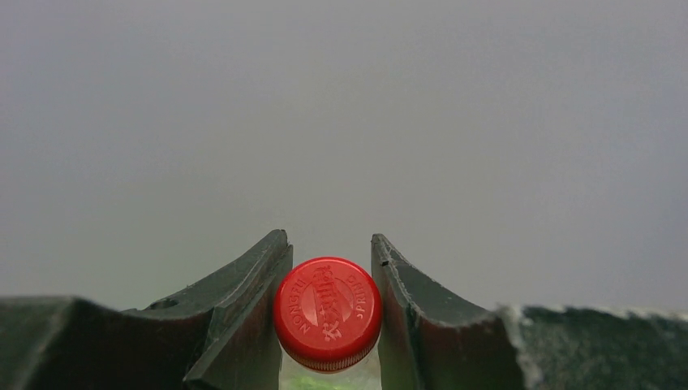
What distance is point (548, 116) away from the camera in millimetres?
389

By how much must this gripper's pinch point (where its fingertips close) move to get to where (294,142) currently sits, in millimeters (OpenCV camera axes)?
(-47, -79, 233)

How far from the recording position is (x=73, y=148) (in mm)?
370

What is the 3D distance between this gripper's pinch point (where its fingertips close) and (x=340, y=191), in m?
0.25

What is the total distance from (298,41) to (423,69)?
0.13m

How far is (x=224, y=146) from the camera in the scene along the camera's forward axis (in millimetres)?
382

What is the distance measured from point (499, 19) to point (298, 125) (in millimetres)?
235

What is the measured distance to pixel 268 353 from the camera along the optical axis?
0.348 feet

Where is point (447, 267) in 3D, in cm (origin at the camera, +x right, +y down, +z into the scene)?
(12.9, 8.3, 42.8)

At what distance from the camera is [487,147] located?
1.290 feet

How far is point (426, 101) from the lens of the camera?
0.38 m

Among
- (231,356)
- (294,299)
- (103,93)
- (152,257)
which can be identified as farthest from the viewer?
(152,257)

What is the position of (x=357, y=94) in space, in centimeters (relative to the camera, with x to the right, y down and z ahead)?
(1.6, -11.1, 37.1)

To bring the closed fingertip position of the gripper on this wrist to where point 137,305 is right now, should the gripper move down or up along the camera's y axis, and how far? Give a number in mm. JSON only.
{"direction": "down", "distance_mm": 112}

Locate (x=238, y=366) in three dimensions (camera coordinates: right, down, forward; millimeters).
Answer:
(-23, 37, 77)

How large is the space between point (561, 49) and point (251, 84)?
331 millimetres

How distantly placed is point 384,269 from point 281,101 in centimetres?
30.4

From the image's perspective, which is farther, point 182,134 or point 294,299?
point 182,134

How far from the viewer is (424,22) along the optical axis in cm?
35.6

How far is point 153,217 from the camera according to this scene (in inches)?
15.85

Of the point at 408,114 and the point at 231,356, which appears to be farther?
the point at 408,114

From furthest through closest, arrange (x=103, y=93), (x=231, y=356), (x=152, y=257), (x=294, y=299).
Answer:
1. (x=152, y=257)
2. (x=103, y=93)
3. (x=294, y=299)
4. (x=231, y=356)

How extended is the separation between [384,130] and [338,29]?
112 mm

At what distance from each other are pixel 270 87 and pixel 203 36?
80 millimetres

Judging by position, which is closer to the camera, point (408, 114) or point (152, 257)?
point (408, 114)

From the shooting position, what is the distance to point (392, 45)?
35.9 centimetres

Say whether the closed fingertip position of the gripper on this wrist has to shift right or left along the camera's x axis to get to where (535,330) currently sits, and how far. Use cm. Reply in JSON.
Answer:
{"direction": "right", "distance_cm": 2.3}
